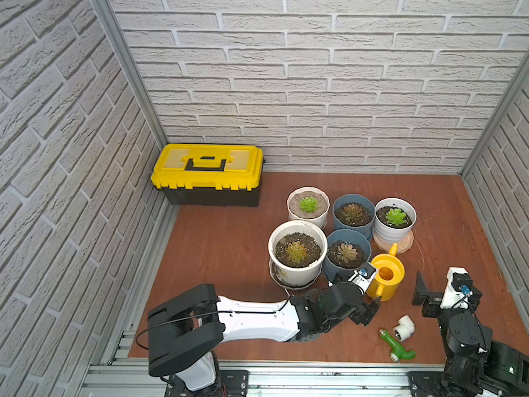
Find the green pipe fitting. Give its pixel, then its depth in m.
(398, 353), 0.786 m
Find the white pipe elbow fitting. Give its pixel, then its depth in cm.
(406, 326), 82.7 cm
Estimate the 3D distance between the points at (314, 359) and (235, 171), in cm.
61.3
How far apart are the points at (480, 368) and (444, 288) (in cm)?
15.0
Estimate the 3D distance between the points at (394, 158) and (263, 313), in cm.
88.8
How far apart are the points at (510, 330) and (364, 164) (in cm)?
72.6
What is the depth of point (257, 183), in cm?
100.6
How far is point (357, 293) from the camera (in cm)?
62.1
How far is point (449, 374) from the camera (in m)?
0.666
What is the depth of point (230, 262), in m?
0.976
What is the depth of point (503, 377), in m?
0.539
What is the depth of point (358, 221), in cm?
97.2
